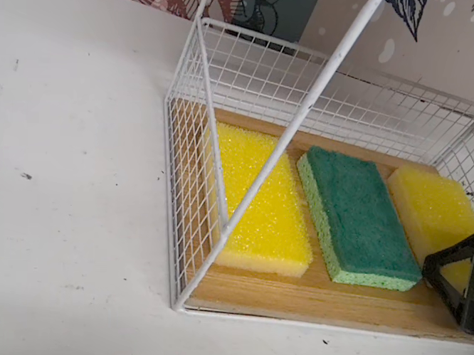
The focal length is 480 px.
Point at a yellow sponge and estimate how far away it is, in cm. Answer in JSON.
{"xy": [435, 210], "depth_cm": 42.0}
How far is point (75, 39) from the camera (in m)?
0.435
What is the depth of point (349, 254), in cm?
34.9
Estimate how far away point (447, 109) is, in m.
0.623
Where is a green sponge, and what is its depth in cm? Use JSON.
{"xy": [364, 246], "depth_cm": 36.0}
